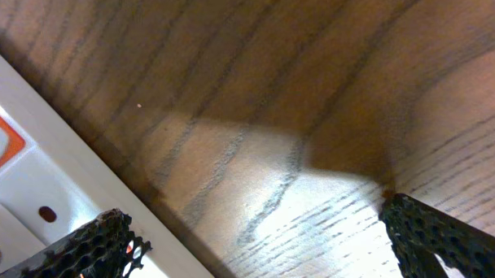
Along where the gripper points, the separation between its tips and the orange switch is 0.8 cm.
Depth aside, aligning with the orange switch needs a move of 8.1 cm to the left and 2.8 cm up.
